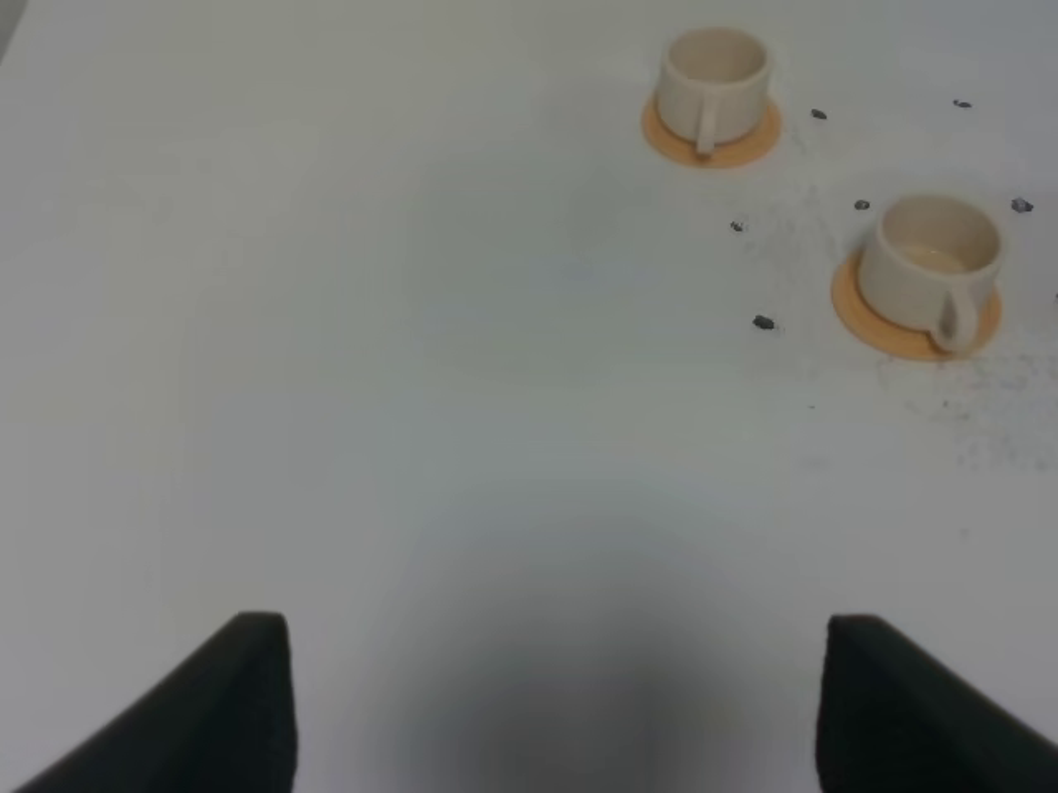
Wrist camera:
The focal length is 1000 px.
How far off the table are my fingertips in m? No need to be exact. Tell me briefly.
The fingertips are 0.23 meters off the table.
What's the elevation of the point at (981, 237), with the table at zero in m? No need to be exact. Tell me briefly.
Measured up from the table, the point at (981, 237) is at 0.03 meters.
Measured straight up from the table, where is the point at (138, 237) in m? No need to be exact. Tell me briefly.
Relative to the table, the height of the point at (138, 237) is 0.00 meters.
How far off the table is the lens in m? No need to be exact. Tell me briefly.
The lens's height over the table is 0.34 meters.
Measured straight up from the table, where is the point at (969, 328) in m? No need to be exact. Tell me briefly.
Relative to the table, the height of the point at (969, 328) is 0.02 meters.
